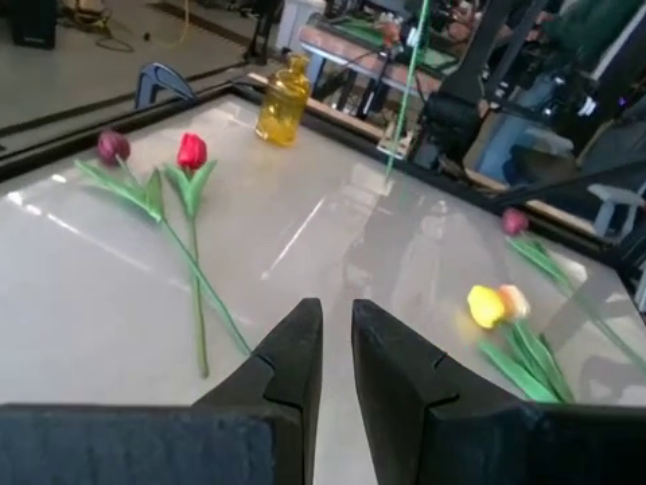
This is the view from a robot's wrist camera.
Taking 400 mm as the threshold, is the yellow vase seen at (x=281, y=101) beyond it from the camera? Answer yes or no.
yes
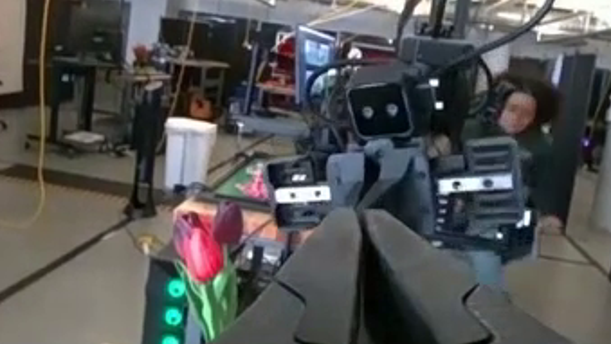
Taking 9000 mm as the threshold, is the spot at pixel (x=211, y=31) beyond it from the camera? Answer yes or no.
no
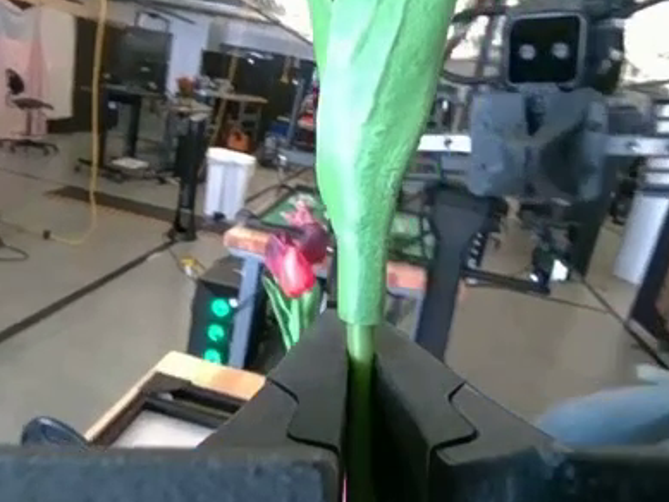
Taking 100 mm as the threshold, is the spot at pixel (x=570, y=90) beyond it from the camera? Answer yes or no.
yes
